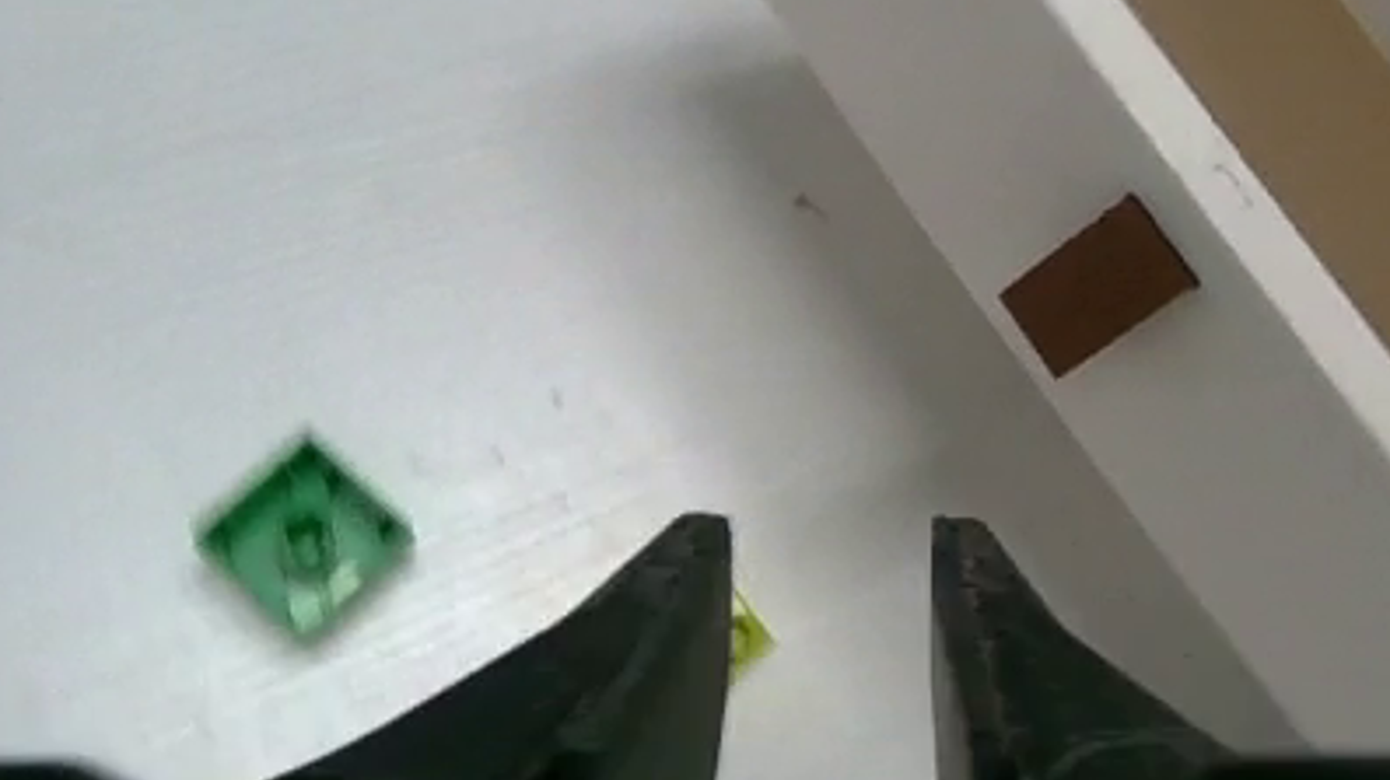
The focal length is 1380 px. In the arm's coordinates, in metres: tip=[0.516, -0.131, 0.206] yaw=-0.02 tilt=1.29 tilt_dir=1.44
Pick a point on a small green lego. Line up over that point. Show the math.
Small green lego: at (309, 536)
Going straight down, the gripper lands at: (568, 755)
Error right in the image ≈ -0.062 m
Error up in the image ≈ 0.042 m
Image right, in the arm's axes = (cos(yaw), sin(yaw)) = (cos(-0.02), sin(-0.02)) = (1.000, -0.020)
Image up, in the arm's axes = (-sin(yaw), cos(yaw)) = (0.020, 1.000)
Move = error right × image right + error up × image up = -0.062 × (1.000, -0.020) + 0.042 × (0.020, 1.000) = (-0.061, 0.043) m
New position = tip + move = (0.516, -0.131) + (-0.061, 0.043) = (0.455, -0.088) m
Distance to move = √((-0.061)² + 0.043²) = 0.075 m
Lined up already (within 0.02 m)? 0.075 ≥ 0.02, so no
